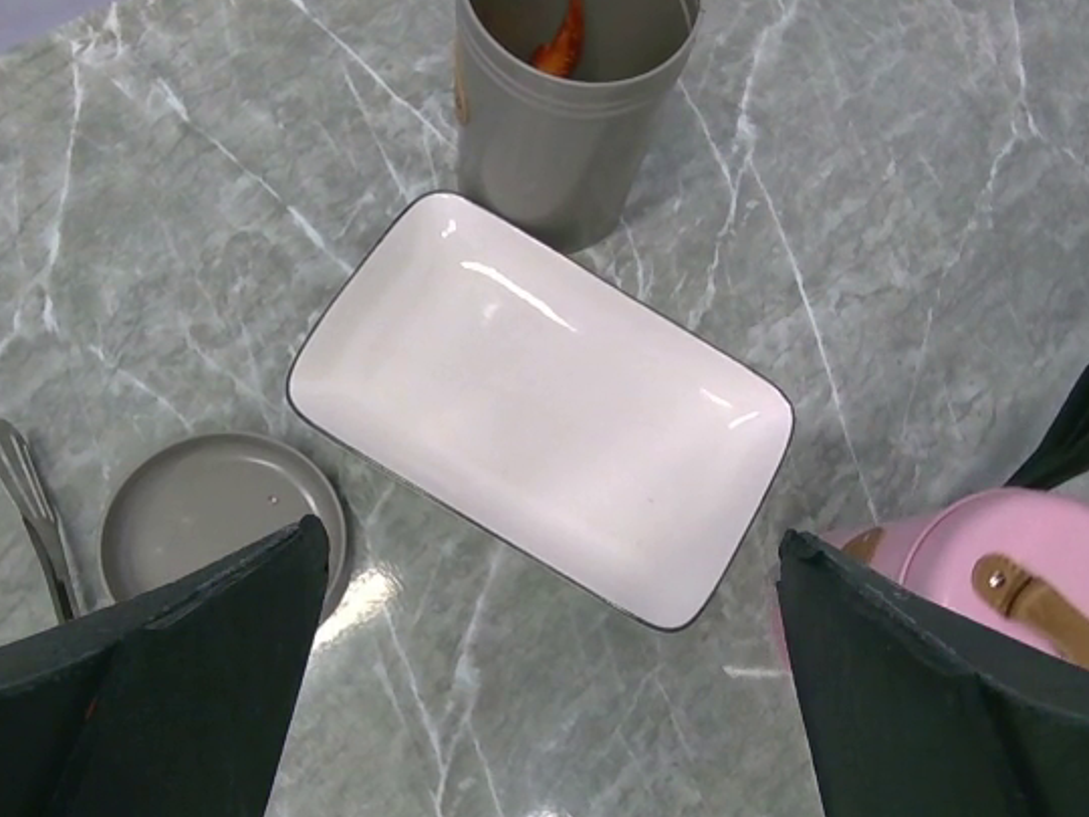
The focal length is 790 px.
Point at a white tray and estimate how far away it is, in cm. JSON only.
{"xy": [474, 364], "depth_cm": 43.9}
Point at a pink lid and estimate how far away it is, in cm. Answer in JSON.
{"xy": [1057, 537], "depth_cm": 30.4}
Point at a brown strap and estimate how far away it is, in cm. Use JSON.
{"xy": [1009, 588], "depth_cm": 29.6}
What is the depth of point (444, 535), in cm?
43.1
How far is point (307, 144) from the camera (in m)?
0.47
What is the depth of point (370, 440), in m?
0.41
